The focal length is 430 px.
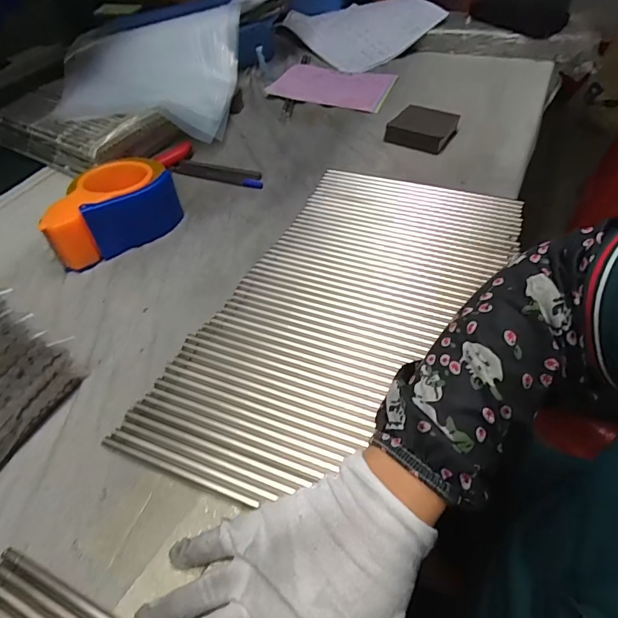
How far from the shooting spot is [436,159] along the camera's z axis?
0.55m

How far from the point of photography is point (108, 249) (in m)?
0.45

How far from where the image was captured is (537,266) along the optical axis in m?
0.27

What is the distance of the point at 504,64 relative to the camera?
2.333 ft

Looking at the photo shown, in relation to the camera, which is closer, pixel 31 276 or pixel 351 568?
pixel 351 568

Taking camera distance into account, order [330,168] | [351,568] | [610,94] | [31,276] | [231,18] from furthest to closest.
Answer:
1. [610,94]
2. [231,18]
3. [330,168]
4. [31,276]
5. [351,568]

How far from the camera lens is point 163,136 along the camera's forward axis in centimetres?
55.7

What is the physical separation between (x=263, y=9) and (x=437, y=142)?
37.5 cm

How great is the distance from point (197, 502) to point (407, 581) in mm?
144

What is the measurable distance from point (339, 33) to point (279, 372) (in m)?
0.70

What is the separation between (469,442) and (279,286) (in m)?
0.23

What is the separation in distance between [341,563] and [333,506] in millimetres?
29

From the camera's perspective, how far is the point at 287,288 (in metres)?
0.41

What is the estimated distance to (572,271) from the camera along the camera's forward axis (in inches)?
9.92

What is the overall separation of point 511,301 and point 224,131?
0.48 meters

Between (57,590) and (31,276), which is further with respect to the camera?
(31,276)

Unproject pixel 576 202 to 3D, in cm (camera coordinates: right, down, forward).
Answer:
(79.0, -31.4, 125.5)

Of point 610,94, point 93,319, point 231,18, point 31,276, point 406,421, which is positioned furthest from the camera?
point 610,94

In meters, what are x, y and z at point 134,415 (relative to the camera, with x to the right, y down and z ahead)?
(-0.135, 0.083, 0.329)

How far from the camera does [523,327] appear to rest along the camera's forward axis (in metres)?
0.25

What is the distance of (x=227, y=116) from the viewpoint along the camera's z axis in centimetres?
61.0

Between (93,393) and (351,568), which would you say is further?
(93,393)

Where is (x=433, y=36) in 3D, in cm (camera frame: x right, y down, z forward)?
(21.6, -47.1, 73.4)
